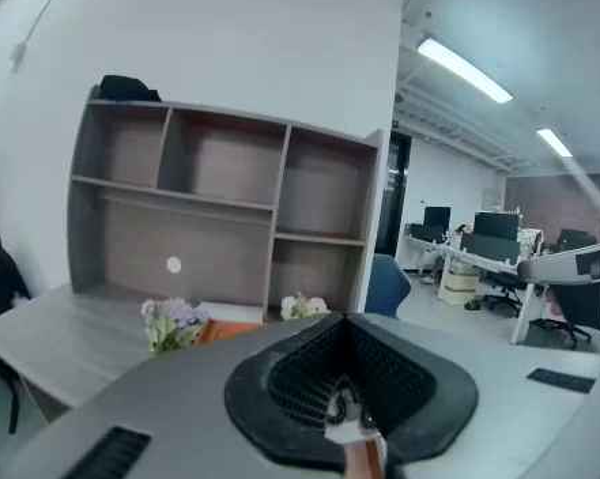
distance from camera to the point at <173, 237>? Measure in cm. A rough figure will do. Leave out the unit.

67

Roughly how far is the point at <282, 196> from the point at <286, 80> in the actual scene? Measure in cm. A rough figure will do. Leave out the unit.

42

What's the camera's distance to the point at <286, 80>? Measure in cm. A rough figure will do. Leave out the unit.

61

which of the point at <395, 208> and the point at <490, 291> does the camera see from farther away

point at <395, 208>

Looking at this photo, what's the depth of the point at <487, 202>? Measure in cm. A rough figure will do. Leave out the unit.

341

Roughly how far is the point at <173, 237> from the point at <487, 202> in the actual scene? Measure in cm. A rough figure will do. Leave out the unit.

548

